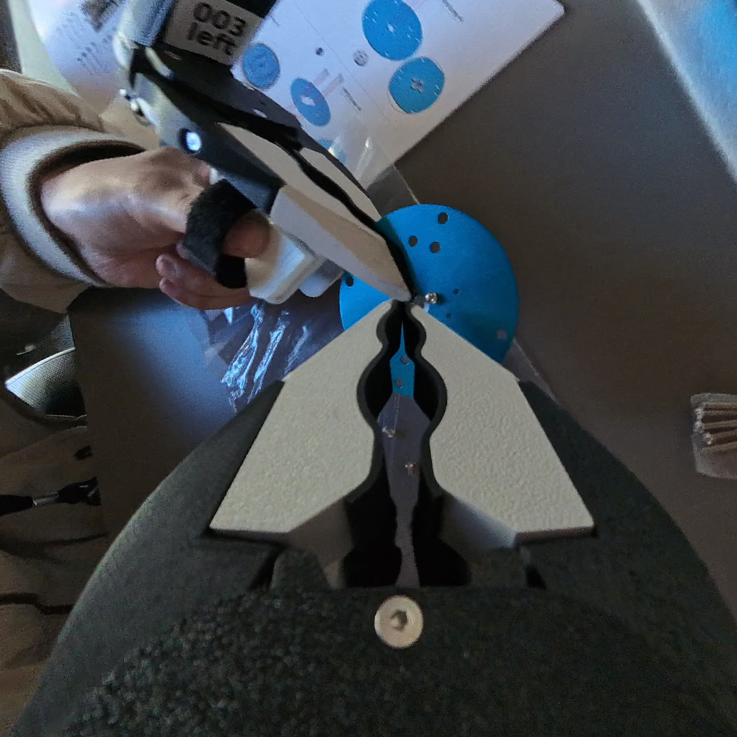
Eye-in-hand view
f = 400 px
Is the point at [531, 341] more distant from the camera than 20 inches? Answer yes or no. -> no
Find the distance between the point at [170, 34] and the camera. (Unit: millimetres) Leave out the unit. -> 182
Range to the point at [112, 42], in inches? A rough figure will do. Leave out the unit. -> 12
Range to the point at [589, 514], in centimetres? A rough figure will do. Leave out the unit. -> 6
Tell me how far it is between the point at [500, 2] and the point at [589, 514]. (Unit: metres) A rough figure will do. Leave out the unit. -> 0.28
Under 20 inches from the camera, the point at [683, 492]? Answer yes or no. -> yes
